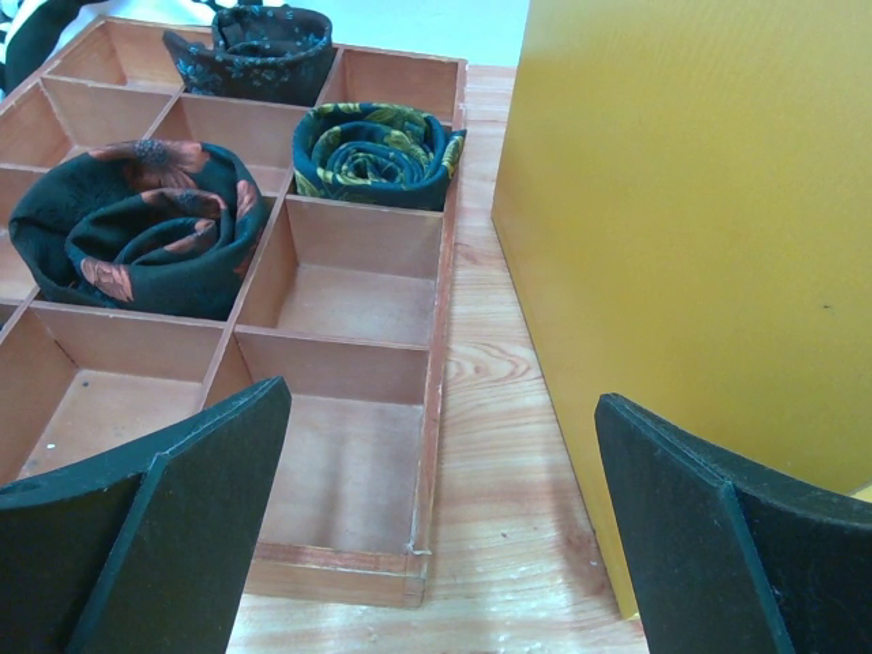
The side-to-side move that centers the gripper on the brown divided tray at column 438, row 341 is 3 mm to the left.
